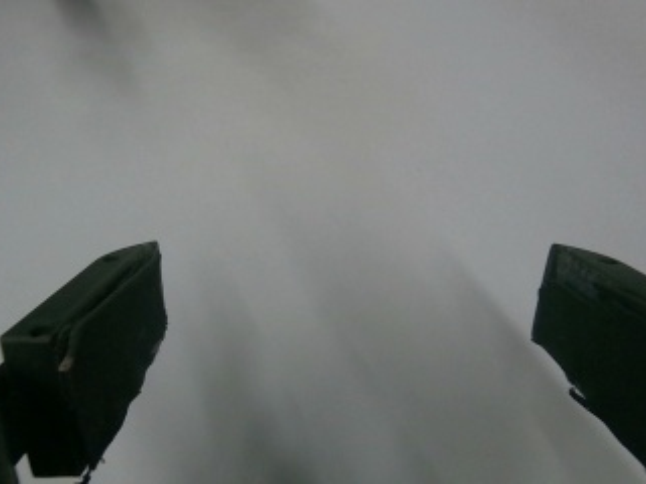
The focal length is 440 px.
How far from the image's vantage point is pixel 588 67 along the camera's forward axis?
0.245 metres

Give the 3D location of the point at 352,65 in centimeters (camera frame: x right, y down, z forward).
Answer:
(1.5, -9.1, 22.7)

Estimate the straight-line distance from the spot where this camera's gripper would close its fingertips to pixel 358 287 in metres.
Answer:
0.051

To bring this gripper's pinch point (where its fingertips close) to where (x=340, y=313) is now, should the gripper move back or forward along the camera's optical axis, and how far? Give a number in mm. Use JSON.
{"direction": "forward", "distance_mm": 43}

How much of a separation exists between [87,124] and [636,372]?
210mm

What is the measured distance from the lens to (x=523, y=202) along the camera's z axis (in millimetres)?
190

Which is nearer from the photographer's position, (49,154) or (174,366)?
(174,366)

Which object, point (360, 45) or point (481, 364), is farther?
point (360, 45)

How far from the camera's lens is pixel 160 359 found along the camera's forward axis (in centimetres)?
14.2

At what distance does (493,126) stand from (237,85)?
0.125m

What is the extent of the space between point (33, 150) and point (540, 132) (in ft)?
0.756

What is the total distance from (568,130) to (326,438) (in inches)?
7.23

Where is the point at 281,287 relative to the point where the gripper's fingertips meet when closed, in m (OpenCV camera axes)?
(-0.019, 0.010, 0.046)

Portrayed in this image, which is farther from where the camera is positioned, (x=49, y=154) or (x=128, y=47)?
(x=128, y=47)

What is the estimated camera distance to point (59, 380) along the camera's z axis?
6.0 cm

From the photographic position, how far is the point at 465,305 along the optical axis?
0.162 m

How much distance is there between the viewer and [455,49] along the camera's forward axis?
242mm

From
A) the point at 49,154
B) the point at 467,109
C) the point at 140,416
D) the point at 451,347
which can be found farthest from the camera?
the point at 467,109

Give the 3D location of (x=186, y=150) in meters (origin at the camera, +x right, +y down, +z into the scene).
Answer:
(-0.060, -0.040, 0.189)

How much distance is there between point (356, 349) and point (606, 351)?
3.28 inches

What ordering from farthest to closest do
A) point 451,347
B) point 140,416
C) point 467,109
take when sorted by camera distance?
1. point 467,109
2. point 451,347
3. point 140,416

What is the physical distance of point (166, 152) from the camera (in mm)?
187

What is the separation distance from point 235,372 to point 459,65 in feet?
0.635

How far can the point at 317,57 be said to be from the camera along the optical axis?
0.750 ft

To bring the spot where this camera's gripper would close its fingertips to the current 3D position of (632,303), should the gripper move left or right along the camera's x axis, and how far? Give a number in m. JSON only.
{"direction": "right", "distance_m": 0.046}

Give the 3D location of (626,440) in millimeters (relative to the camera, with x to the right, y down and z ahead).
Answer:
(51, 33, 75)

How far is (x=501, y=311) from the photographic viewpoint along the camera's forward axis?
0.532 ft
